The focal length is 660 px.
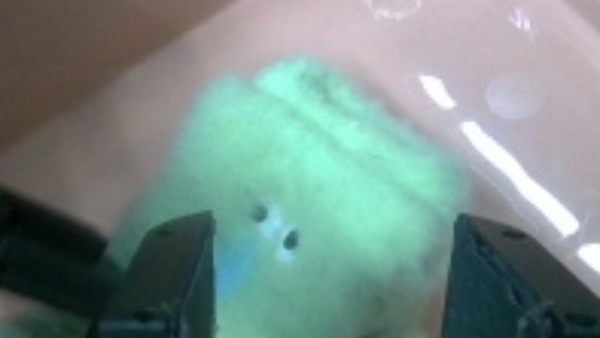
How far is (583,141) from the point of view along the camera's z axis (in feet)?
0.613

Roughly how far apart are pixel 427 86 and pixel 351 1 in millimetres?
41

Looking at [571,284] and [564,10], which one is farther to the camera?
[564,10]

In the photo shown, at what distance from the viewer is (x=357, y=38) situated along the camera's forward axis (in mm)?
215

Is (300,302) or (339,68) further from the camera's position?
(339,68)

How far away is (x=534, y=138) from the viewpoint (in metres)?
0.190

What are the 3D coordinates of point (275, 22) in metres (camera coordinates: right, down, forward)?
(-0.008, -0.047, 0.223)

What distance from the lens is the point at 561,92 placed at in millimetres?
194

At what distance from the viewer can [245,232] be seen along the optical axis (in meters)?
0.146

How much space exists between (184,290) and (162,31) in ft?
0.527

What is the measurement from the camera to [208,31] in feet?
0.745

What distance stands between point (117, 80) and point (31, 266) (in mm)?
123

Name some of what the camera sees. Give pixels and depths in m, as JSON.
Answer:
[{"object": "pink bin", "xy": [598, 71], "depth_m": 0.195}]

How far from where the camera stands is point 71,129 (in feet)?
0.728

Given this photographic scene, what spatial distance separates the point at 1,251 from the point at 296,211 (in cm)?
6.1

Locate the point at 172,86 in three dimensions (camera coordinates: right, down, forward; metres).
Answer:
(-0.042, -0.027, 0.221)

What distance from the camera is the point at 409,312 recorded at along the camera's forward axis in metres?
0.138
